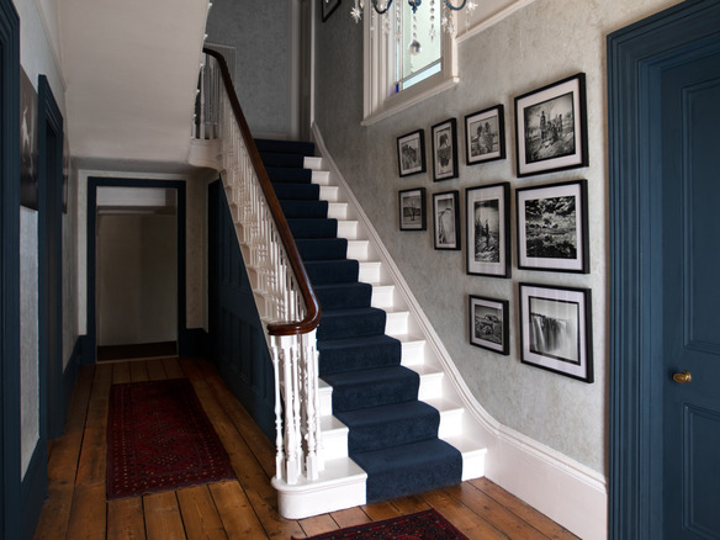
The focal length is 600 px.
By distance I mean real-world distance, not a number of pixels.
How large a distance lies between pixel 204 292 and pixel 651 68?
6.41 metres

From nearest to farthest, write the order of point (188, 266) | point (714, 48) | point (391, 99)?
point (714, 48)
point (391, 99)
point (188, 266)

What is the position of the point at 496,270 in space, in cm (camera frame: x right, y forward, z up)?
(83, 358, 0)

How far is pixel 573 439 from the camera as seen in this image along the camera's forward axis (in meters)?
3.02

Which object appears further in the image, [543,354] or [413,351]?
[413,351]

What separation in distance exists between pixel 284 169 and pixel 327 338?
94.6 inches

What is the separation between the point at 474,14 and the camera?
3.78 meters

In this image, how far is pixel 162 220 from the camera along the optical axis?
961 centimetres

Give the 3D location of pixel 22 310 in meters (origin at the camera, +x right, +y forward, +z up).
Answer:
(-1.61, 2.95, -0.19)

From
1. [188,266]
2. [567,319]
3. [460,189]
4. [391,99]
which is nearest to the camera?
[567,319]

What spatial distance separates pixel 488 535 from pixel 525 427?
672 millimetres

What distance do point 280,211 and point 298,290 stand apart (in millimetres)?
622

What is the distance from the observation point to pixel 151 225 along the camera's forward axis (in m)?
9.55

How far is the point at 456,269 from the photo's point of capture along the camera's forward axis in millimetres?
4078

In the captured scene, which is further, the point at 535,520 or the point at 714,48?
the point at 535,520

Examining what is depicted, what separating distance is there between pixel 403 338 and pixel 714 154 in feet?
8.86

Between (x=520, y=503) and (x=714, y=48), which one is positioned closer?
(x=714, y=48)

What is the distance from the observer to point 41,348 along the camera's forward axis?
3.48m

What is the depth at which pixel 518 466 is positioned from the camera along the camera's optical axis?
3.43m

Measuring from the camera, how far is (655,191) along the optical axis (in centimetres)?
259

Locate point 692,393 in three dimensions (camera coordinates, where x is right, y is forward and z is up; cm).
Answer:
(143, 249, -53)

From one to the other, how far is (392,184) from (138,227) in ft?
19.2

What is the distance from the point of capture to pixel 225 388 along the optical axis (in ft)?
19.8
